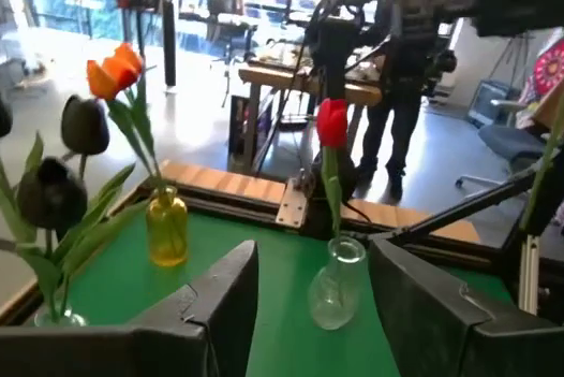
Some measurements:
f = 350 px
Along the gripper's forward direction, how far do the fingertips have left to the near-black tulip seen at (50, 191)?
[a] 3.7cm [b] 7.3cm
b
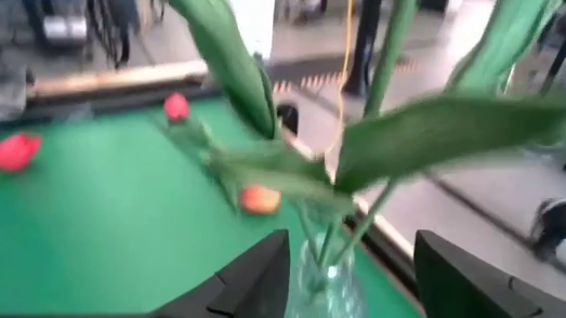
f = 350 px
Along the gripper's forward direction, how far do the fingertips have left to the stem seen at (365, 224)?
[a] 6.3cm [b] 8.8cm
a
